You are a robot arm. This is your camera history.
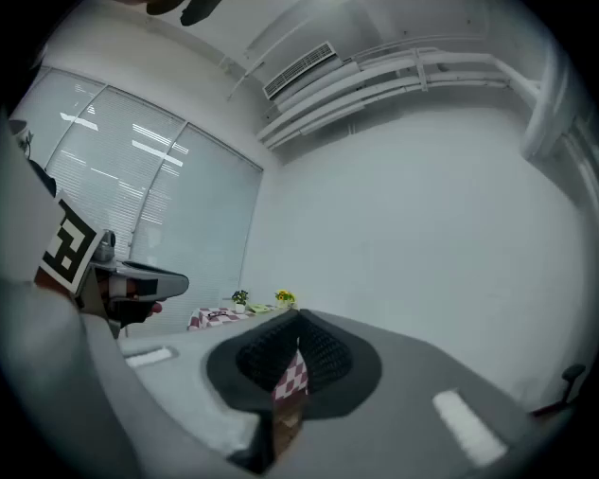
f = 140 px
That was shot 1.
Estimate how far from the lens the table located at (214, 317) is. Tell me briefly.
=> I'd estimate 70.5 centimeters.
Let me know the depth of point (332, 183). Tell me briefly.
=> Roughly 132.9 centimeters.
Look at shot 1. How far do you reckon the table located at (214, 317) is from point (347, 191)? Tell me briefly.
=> 136.9 centimeters or so.
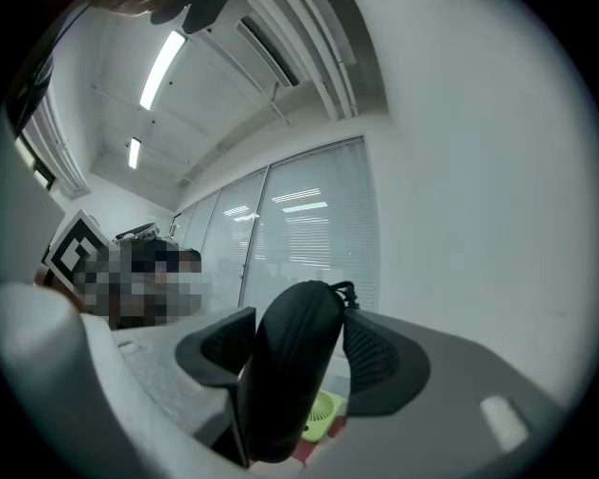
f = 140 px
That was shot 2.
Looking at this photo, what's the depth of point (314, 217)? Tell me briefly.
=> Looks like 102.5 centimeters.
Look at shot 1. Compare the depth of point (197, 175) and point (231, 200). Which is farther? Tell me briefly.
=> Farther: point (231, 200)
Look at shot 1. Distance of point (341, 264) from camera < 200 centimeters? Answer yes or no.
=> yes
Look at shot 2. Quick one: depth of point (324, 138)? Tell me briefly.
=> 121.9 centimeters.
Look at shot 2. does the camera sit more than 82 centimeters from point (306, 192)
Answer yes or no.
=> yes
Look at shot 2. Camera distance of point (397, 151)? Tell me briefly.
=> Its depth is about 80.7 centimeters.
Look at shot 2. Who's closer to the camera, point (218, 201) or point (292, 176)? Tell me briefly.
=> It looks like point (292, 176) is nearer.
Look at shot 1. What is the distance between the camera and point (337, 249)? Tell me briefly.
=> Depth: 114.0 centimeters.
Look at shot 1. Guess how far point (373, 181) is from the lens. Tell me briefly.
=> About 106.5 centimeters.
